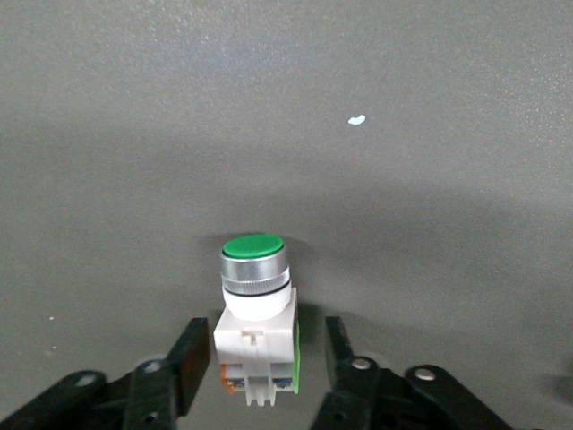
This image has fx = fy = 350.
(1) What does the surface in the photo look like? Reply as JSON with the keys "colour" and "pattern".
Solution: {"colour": "grey", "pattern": "plain"}
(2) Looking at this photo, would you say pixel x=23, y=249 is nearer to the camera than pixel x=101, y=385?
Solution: No
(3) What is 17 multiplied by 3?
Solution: 51
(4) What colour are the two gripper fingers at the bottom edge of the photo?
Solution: Black
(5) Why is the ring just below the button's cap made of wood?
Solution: It isn't wooden; it's silver and looks metallic.
